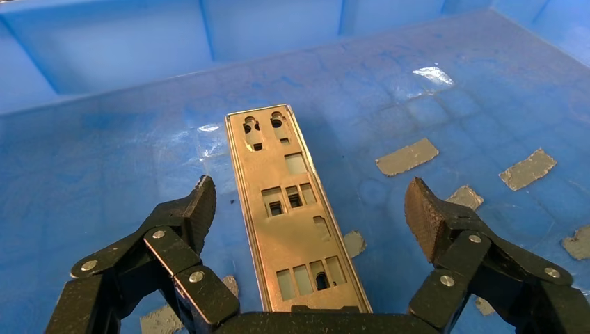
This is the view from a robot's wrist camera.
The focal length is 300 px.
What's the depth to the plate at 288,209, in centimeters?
About 16.0 centimeters
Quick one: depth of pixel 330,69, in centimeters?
About 26.6 centimeters
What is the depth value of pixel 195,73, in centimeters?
About 25.8 centimeters
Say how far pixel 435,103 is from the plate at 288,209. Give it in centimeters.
About 16.1 centimeters
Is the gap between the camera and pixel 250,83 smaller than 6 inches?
No
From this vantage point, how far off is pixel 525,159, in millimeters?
About 209 millimeters
